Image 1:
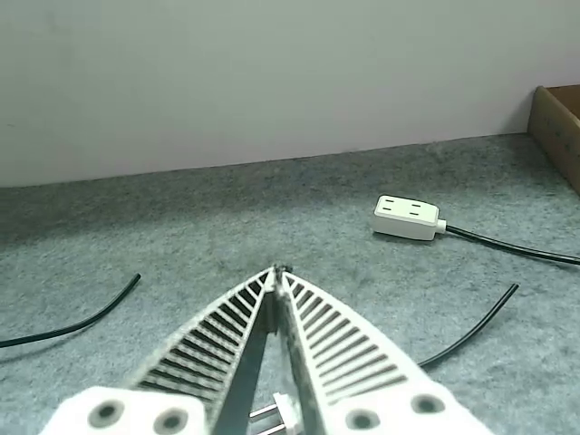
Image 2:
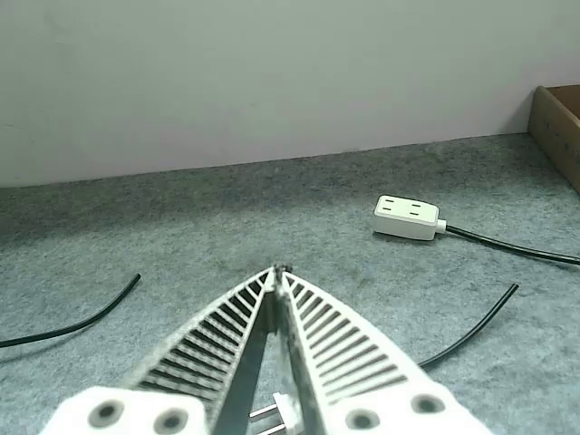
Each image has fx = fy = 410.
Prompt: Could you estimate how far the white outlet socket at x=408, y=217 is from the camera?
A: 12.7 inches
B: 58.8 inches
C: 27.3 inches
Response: A

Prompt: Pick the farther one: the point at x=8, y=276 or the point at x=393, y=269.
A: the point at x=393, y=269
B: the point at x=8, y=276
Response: B

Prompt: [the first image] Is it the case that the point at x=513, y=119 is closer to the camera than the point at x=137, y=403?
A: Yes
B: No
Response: B

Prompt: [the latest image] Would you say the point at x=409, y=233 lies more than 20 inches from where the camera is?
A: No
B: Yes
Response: A

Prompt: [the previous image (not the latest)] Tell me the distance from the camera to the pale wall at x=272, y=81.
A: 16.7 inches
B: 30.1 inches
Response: A

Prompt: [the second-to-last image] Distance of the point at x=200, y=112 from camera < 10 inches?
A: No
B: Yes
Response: A

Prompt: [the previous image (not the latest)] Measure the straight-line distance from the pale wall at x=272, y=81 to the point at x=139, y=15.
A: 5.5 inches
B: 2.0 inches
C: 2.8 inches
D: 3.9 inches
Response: A

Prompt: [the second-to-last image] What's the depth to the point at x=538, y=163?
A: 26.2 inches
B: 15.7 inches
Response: B

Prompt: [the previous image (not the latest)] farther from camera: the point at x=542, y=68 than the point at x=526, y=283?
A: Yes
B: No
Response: A

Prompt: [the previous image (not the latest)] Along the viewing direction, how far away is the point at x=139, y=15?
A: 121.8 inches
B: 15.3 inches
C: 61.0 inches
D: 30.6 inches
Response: B

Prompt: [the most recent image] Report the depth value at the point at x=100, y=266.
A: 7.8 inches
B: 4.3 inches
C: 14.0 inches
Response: C

